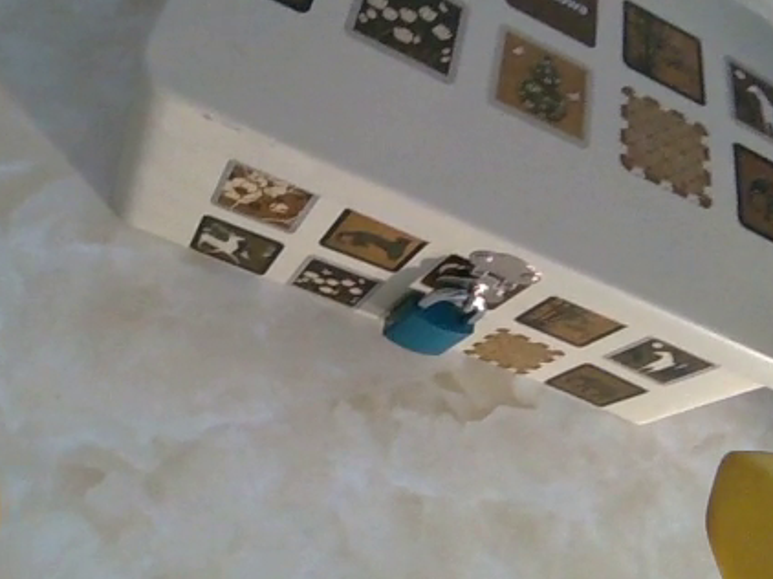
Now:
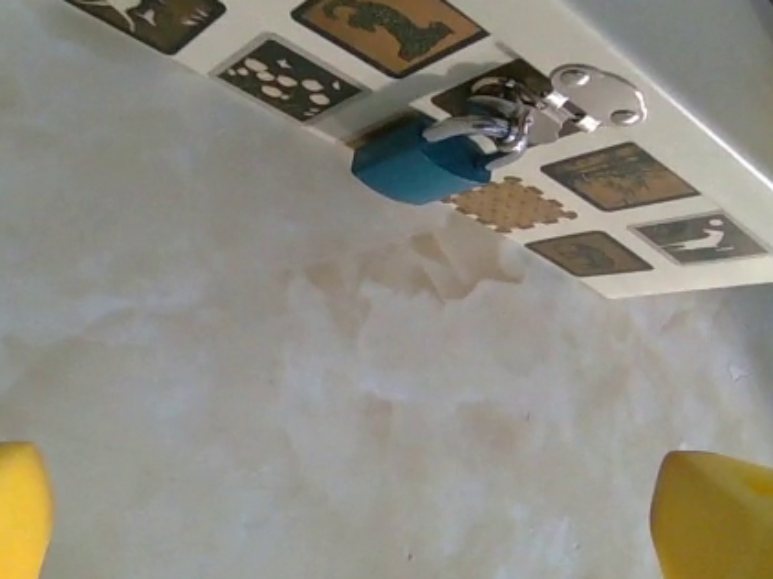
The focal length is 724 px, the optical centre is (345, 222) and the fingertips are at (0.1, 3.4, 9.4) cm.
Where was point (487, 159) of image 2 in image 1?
[468, 316]
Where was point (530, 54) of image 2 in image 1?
[452, 248]
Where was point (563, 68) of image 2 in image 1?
[473, 254]
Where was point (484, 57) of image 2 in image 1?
[436, 253]
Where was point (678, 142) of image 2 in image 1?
[578, 290]
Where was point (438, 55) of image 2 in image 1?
[410, 255]
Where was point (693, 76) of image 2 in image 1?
[572, 246]
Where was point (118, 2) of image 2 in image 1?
[226, 249]
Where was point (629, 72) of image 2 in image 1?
[513, 251]
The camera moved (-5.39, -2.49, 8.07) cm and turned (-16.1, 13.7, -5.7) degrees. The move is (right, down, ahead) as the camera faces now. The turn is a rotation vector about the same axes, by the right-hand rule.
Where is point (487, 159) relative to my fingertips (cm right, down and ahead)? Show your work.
Same point in image 1: (468, 316)
Lens distortion: small
With the camera's turn undone = (468, 316) rotated by (16.1, -13.7, 5.7) degrees = (293, 114)
Disparity in x = 293 - 487 = -194 px
Pixels from centre = 293 - 345 = -52 px
Depth = (focal length * move right - pixels from centre * move ahead) / disparity = (724 * (-5.39) - (-52) * 8.07) / (-194) = (-3902.36 - (-419.64)) / (-194) = -3482.72 / (-194) = 18.0 cm
Right of the camera = (x - centre x) * depth / focal length = (487 - 345) * 18.0 / 724 = 3.5 cm
Down from the camera = (y - centre y) * depth / focal length = (159 - 222) * 18.0 / 724 = -1.6 cm
From the fingertips = (right, down, depth) - fingertips = (3.5, -1.6, 18.0) - (0.1, 3.4, 9.4) = (3.4, -5.0, 8.6) cm
Between the fingers? no
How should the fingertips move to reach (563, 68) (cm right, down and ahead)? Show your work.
Same point in image 1: (473, 254)
Lens distortion: small
With the camera's turn undone = (473, 254) rotated by (16.1, -13.7, 5.7) degrees = (305, 52)
Disparity in x = 305 - 563 = -258 px
Pixels from centre = 305 - 345 = -40 px
Depth = (focal length * move right - pixels from centre * move ahead) / disparity = (724 * (-5.39) - (-40) * 8.07) / (-258) = (-3902.36 - (-322.8)) / (-258) = -3579.56 / (-258) = 13.9 cm
Right of the camera = (x - centre x) * depth / focal length = (563 - 345) * 13.9 / 724 = 4.2 cm
Down from the camera = (y - centre y) * depth / focal length = (68 - 222) * 13.9 / 724 = -3.0 cm
From the fingertips = (right, down, depth) - fingertips = (4.2, -3.0, 13.9) - (0.1, 3.4, 9.4) = (4.1, -6.4, 4.5) cm
Between the fingers? no
